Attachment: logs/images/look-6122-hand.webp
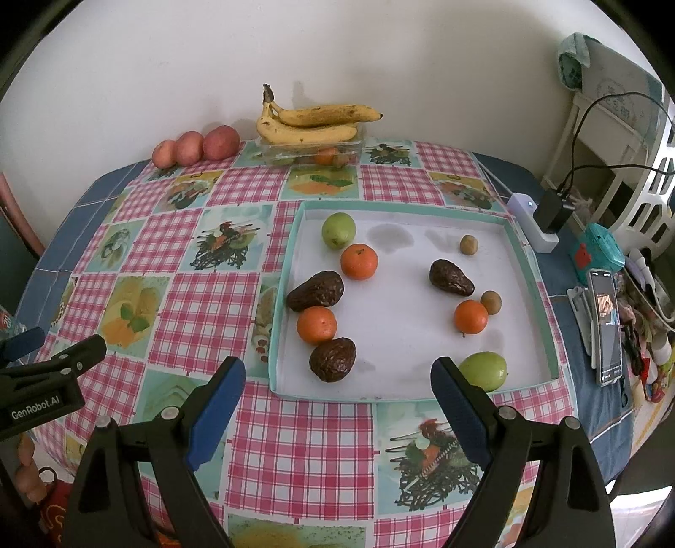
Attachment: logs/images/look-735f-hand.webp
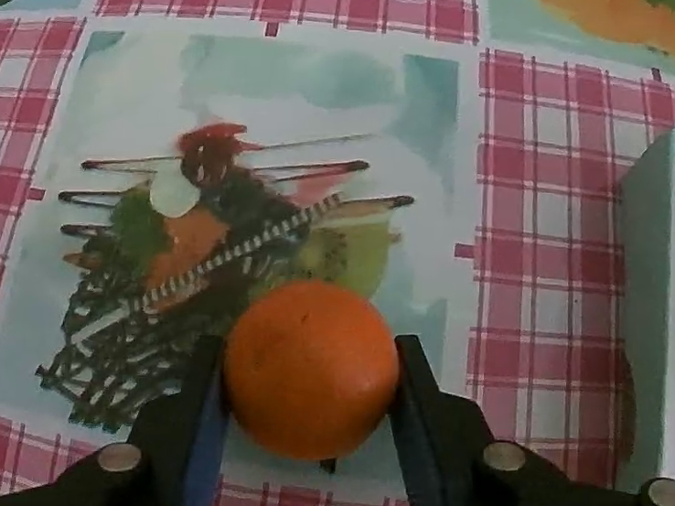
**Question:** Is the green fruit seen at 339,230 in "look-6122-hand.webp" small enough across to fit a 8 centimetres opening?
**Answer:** yep

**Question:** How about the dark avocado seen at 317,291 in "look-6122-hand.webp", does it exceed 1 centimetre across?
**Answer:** yep

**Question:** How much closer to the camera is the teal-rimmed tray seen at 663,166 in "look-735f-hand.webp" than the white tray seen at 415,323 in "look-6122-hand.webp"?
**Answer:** 14.0 centimetres

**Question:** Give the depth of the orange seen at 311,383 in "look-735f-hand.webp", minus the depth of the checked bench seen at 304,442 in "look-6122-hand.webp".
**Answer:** -9.8 centimetres

